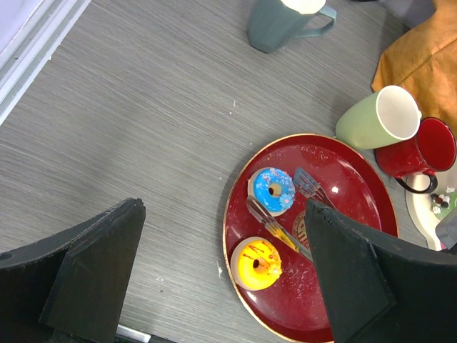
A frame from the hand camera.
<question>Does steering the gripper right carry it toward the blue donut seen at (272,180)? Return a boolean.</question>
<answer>True</answer>
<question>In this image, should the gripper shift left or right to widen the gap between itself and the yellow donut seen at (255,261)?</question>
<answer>Left</answer>
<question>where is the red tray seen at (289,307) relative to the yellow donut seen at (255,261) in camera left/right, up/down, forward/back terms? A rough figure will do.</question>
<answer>5 centimetres right, 7 centimetres down, 1 centimetre forward</answer>
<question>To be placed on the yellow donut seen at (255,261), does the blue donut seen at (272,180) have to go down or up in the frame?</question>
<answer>Down</answer>
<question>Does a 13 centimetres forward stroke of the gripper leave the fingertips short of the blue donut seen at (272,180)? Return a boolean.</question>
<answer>True</answer>
